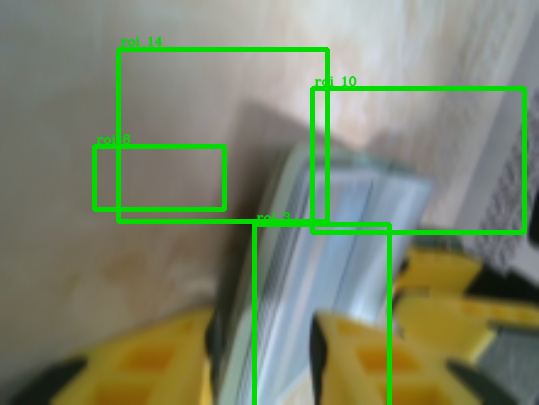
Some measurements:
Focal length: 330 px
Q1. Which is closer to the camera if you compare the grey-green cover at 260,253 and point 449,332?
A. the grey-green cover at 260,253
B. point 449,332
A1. A.

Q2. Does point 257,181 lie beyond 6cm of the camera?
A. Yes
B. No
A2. A.

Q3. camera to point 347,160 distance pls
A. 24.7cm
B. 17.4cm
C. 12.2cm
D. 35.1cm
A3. C.

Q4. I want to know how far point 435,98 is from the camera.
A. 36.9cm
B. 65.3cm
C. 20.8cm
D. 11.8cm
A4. C.

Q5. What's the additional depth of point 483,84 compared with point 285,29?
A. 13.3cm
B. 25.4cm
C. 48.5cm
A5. B.

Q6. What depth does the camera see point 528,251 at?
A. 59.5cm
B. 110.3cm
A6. A.

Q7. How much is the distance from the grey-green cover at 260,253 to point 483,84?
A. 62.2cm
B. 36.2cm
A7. B.

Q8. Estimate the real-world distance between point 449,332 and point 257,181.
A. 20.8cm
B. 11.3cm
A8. B.

